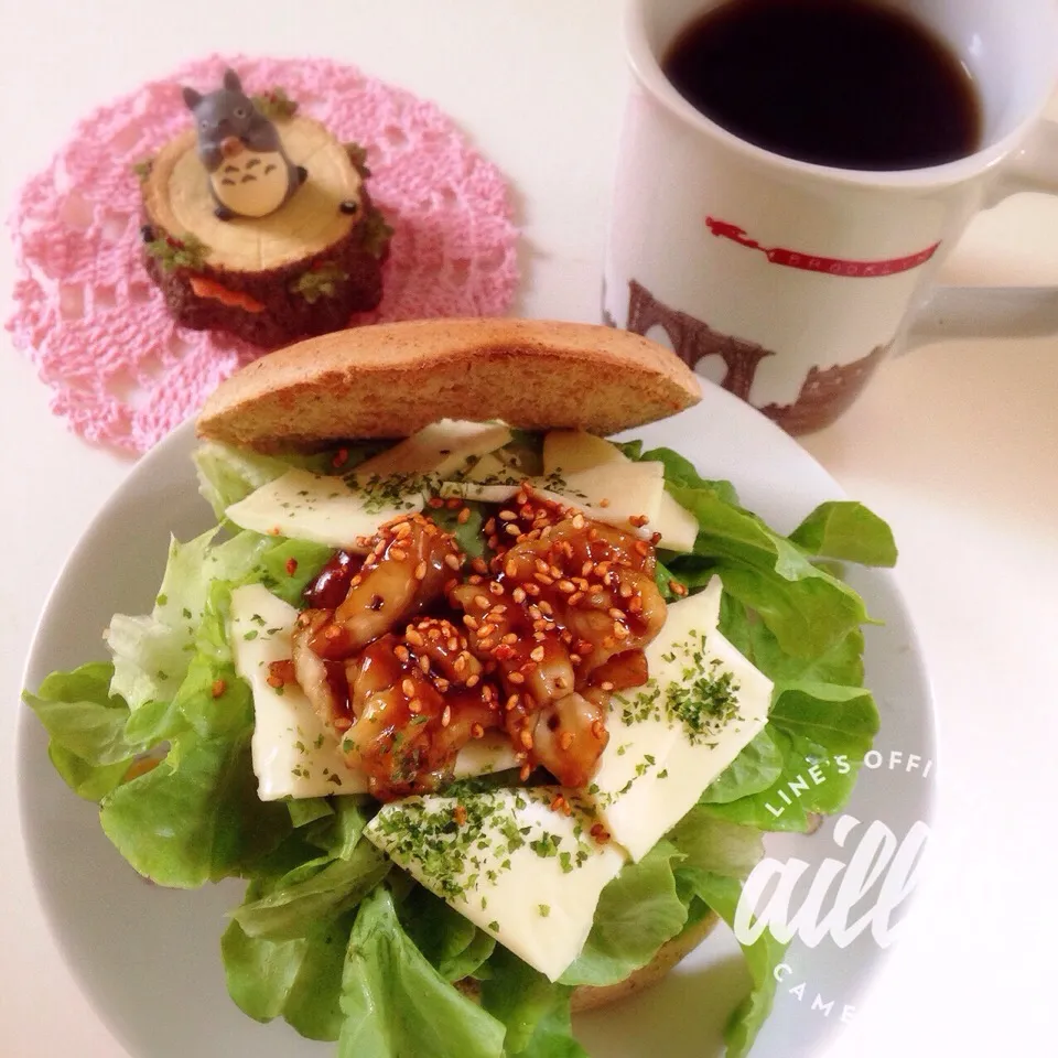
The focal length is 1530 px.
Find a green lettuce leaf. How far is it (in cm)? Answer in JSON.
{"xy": [770, 559], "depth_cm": 33.5}
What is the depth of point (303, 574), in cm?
31.4
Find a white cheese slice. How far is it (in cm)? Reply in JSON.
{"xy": [294, 716], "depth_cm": 29.2}
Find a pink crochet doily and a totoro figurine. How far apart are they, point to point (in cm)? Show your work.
Pink crochet doily: at (127, 312), depth: about 39.4 cm
Totoro figurine: at (241, 152), depth: about 37.2 cm
Difference in the image plane: about 4.9 cm
Depth difference = 39.4 - 37.2 = 2.2 cm
Total distance = sqrt(difference in the image plane^2 + depth difference^2) = sqrt(4.9^2 + 2.2^2) = 5.4 cm
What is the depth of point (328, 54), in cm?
44.5
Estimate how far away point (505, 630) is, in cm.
29.2
